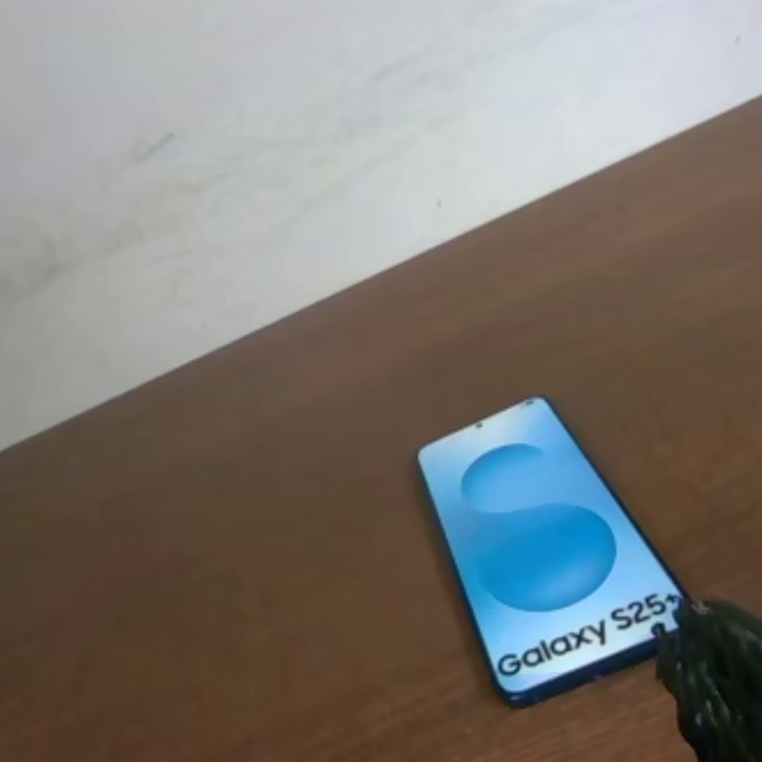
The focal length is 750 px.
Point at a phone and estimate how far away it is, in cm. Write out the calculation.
Pixel: (573, 589)
Edges: (460, 579), (626, 513)
Apparent size = sqrt((626 - 460)^2 + (579 - 513)^2) = 179 px
Actual size ≈ 7.4 cm
Depth = focal length * actual size / apparent size = 750 * 7.4 / 179 = 31.0 cm
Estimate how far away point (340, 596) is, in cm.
34.8
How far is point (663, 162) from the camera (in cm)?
58.1
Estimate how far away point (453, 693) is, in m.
0.28
